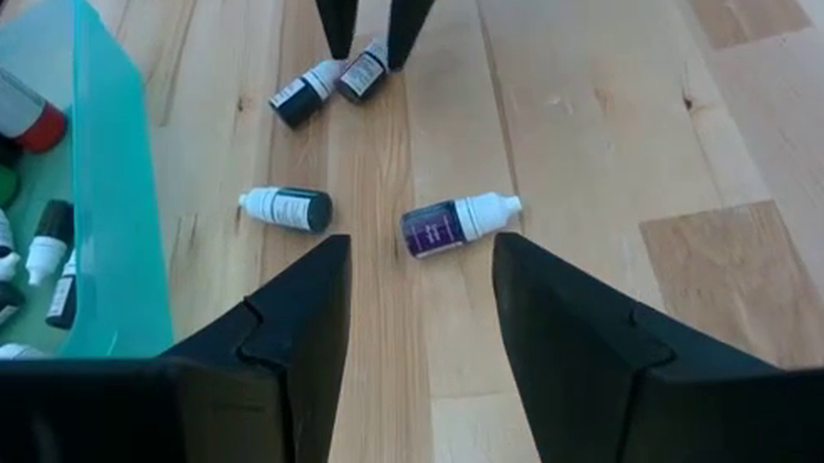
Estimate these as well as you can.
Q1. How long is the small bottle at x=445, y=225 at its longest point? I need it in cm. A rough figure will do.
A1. ~5 cm

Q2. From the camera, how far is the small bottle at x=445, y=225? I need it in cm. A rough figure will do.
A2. ~22 cm

